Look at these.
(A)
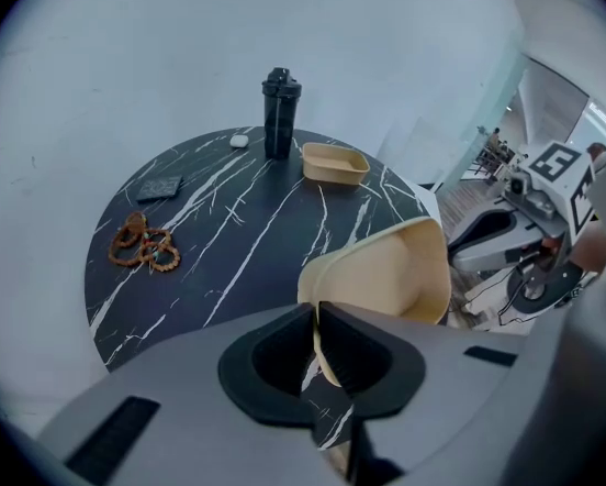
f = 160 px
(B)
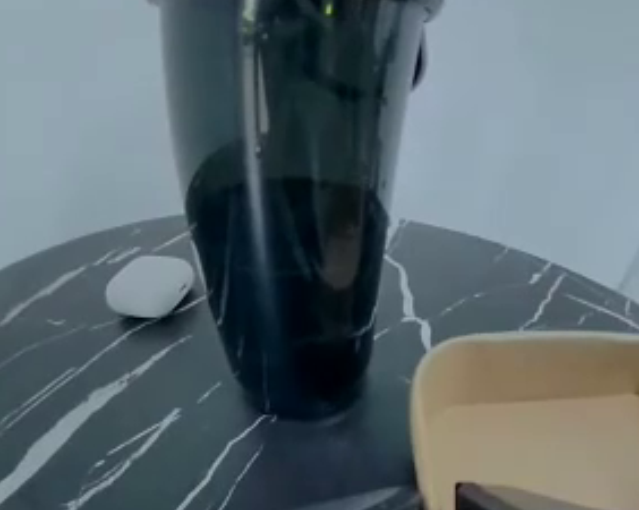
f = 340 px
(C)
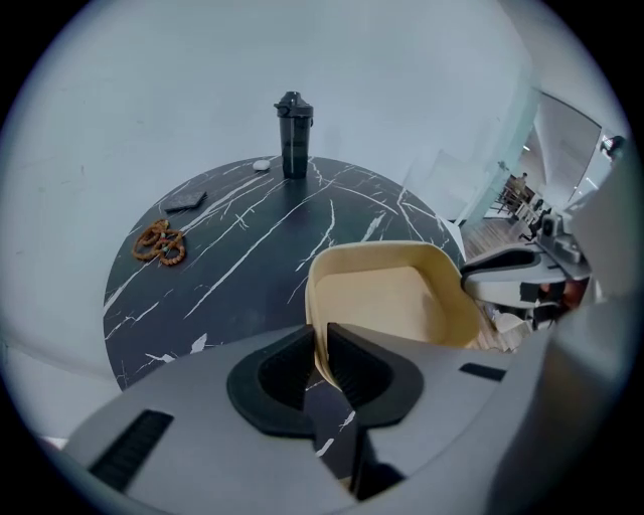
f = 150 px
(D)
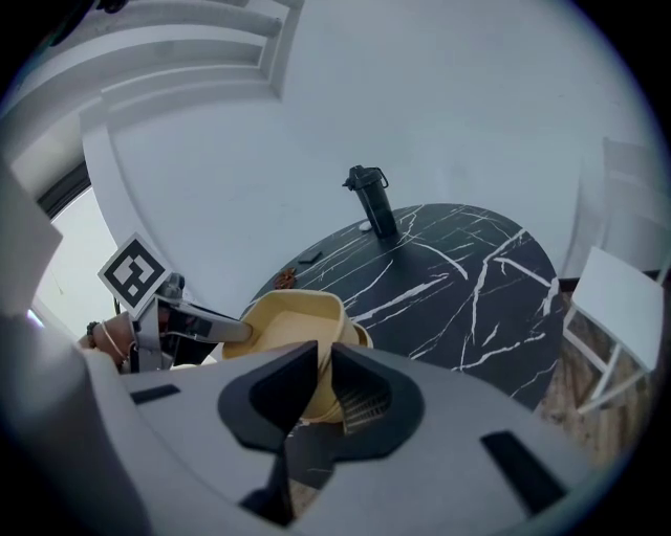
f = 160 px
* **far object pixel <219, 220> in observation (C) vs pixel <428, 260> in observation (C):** Pixel <219, 220> in observation (C).
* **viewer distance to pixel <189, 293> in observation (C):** 6.4 inches.
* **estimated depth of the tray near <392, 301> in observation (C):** 5.8 inches.
